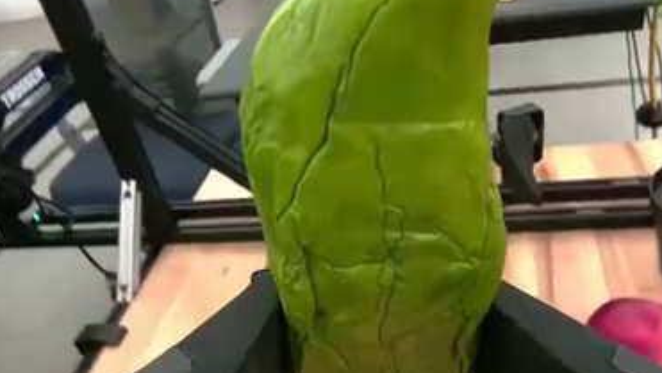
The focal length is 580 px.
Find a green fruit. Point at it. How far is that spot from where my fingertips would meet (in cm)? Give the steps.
Where the fingertips would meet: pixel (384, 293), depth ≈ 10.9 cm
Green fruit: pixel (366, 90), depth ≈ 7.6 cm
Ahead = object depth − fingertip depth = 7.6 − 10.9 = -3.3 cm
Right of the fingertips ≈ -0.6 cm
Down from the fingertips ≈ -3.2 cm
Distance = √(ahead² + right² + down²) = √((-3.3)² + (-0.6)² + (-3.2)²) = 4.6 cm
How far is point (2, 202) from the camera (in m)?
0.803
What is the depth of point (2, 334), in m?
2.061
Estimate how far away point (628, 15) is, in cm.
84.5
